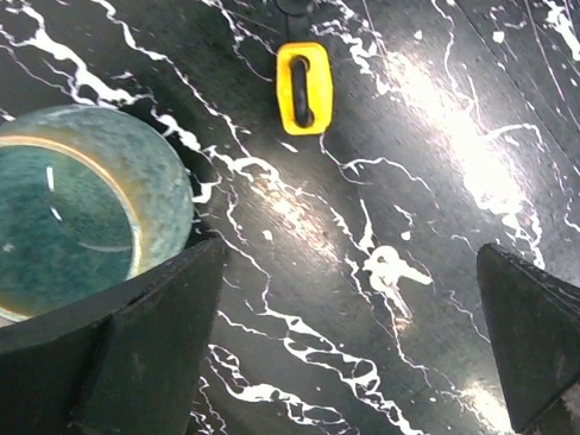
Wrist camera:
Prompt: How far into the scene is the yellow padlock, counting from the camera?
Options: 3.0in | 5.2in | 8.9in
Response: 8.9in

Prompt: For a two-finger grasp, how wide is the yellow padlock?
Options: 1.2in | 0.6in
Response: 1.2in

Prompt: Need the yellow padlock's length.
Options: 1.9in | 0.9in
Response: 1.9in

